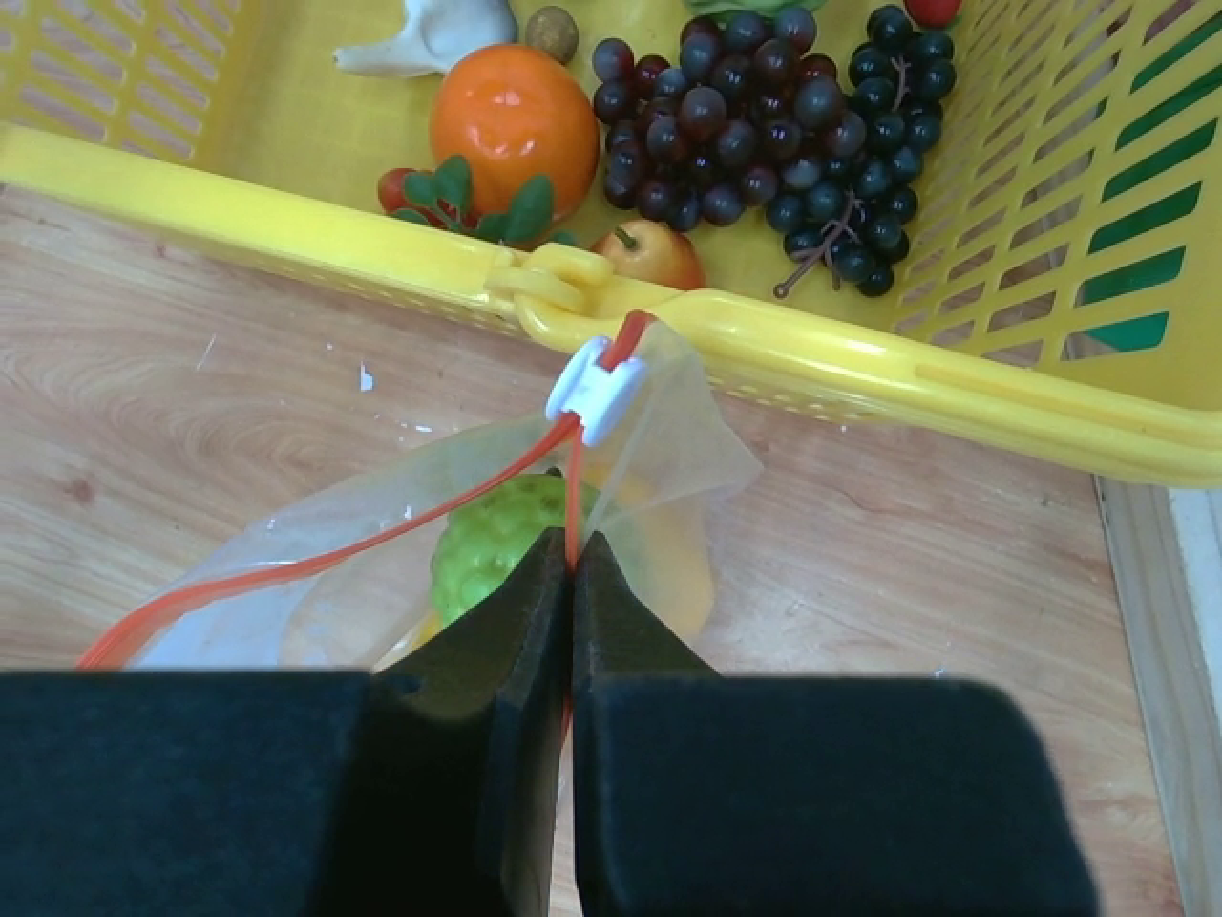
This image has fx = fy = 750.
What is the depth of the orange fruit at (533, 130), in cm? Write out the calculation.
Real span ~ 8.1 cm
Edge pixels: (430, 123), (599, 136)
Apparent span = sqrt((599 - 430)**2 + (136 - 123)**2) = 169 px
Distance = focal length * real span / apparent span = 750 * 8.1 / 169 = 35.9 cm
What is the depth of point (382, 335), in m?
0.40
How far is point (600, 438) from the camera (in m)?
0.14
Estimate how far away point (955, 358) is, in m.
0.14
